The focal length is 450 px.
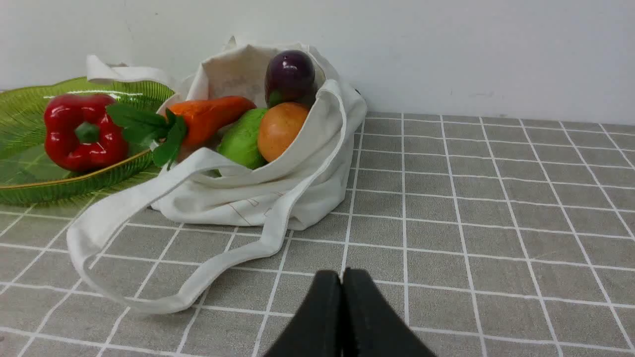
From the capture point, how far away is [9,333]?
0.285 metres

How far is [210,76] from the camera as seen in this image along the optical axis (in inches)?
18.58

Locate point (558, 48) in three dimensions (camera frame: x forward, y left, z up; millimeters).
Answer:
(509, -271, 152)

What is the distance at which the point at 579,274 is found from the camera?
11.1 centimetres

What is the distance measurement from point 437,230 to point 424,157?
123 mm

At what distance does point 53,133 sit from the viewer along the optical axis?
385 mm

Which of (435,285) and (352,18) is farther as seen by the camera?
(352,18)

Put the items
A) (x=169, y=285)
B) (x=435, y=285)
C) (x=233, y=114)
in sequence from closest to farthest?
(x=435, y=285) < (x=169, y=285) < (x=233, y=114)

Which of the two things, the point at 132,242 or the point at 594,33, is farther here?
the point at 594,33

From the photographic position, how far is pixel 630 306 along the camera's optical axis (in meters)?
0.096

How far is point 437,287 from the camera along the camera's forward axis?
99mm

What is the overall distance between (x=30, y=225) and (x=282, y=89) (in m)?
0.245

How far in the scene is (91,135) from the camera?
15.64 inches

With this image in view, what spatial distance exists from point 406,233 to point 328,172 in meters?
0.084

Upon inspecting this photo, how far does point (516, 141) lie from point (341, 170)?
0.779 ft

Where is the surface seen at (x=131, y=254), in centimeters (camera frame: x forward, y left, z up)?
(35.3, 14.6, -5.6)

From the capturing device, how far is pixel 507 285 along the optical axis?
336 mm

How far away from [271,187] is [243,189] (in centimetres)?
2.5

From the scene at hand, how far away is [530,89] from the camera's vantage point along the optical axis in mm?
546

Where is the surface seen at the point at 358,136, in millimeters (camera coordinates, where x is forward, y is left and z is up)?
(522, -48, 54)

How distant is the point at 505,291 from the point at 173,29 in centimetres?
45.1

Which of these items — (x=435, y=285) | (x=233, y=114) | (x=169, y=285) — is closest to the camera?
(x=435, y=285)
